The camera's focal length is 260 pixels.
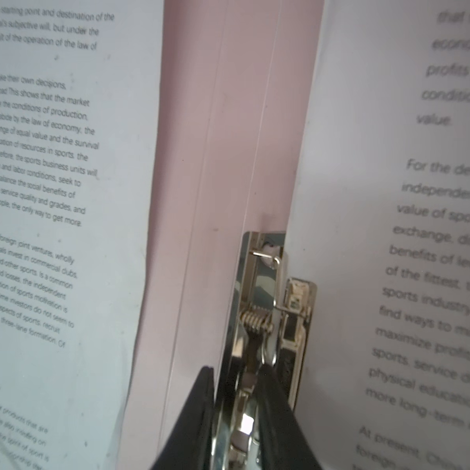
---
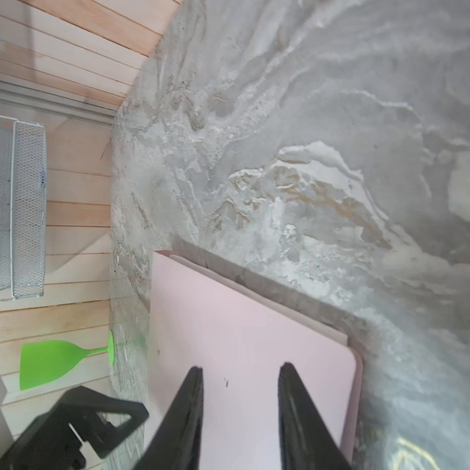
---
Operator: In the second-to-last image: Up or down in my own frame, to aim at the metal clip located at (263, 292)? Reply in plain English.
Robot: Nudge it up.
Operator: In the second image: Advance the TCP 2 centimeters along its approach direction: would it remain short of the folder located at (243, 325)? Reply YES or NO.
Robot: YES.
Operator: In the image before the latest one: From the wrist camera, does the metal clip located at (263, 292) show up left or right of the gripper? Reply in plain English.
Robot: The answer is right.
